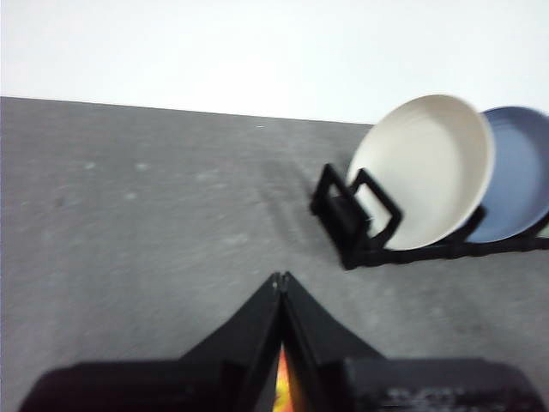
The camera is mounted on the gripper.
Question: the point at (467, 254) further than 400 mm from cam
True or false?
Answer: True.

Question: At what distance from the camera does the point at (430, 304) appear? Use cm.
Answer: That's 45.6 cm.

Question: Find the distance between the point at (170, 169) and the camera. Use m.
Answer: Around 0.562 m.

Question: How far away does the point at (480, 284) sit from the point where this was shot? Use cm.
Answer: About 50.9 cm from the camera.

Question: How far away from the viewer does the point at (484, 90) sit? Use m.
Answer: The depth is 0.937 m.

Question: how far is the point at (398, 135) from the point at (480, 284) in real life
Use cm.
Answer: approx 22.6 cm

